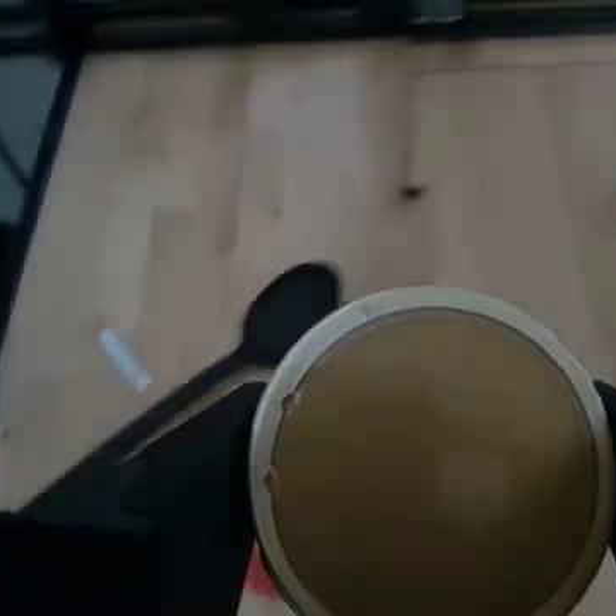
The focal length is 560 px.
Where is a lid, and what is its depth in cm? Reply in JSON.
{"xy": [432, 471], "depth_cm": 9.0}
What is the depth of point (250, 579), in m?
0.409
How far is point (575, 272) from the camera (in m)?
0.346
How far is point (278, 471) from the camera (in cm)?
8.9
